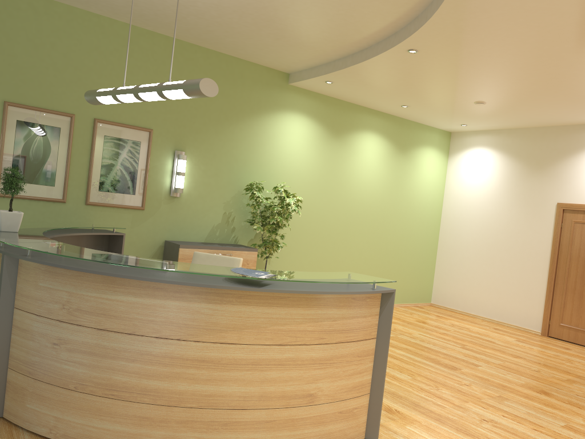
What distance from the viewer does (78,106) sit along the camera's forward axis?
571 cm

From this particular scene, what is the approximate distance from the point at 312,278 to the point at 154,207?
12.1 feet

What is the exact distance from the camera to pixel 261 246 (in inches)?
277

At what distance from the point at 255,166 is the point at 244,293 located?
4365mm

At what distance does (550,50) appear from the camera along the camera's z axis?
487 centimetres

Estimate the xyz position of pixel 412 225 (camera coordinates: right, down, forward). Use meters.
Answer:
(2.19, 0.11, 9.27)

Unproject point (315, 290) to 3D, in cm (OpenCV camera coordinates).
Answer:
(14, 43, 310)

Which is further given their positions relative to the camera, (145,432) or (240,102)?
(240,102)

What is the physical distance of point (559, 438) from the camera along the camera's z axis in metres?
3.97

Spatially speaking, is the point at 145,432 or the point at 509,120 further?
the point at 509,120

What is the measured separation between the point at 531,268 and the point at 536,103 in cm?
279

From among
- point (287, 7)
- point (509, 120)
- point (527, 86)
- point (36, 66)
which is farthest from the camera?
point (509, 120)

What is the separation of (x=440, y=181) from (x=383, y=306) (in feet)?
21.7

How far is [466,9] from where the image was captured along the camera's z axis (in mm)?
4183

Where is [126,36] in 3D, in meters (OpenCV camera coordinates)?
(-1.95, -2.15, 5.96)

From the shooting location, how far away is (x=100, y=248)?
18.5 feet

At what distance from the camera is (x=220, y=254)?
6.40m

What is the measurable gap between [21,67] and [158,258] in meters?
2.63

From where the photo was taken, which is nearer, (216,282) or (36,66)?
(216,282)

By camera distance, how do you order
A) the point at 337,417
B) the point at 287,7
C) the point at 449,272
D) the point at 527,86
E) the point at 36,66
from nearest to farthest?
the point at 337,417 < the point at 287,7 < the point at 36,66 < the point at 527,86 < the point at 449,272

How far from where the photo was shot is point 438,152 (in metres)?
9.53

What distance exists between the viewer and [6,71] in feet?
17.3

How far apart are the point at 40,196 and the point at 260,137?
296 cm
